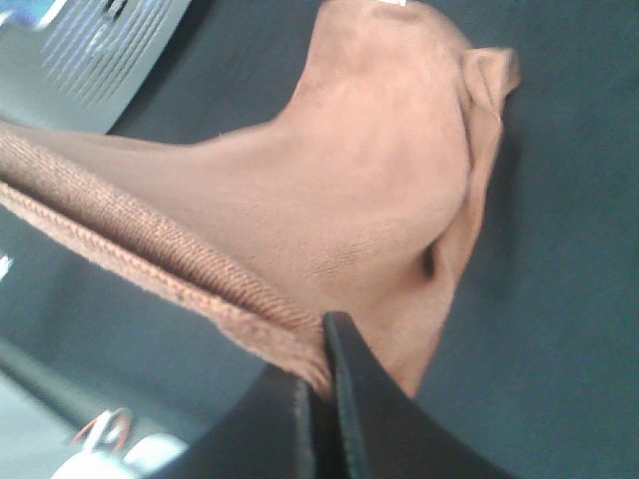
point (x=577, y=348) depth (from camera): 15.3 inches
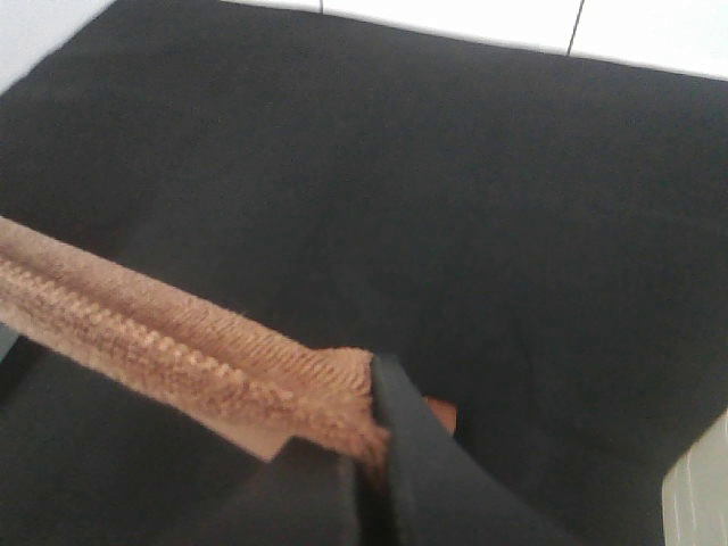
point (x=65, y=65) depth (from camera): 38.0 inches
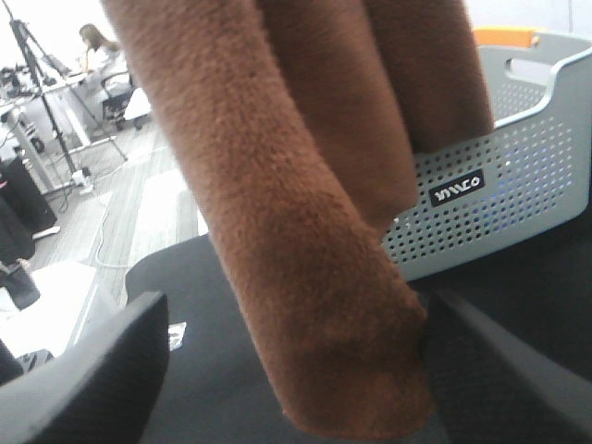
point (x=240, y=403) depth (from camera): 18.5 inches
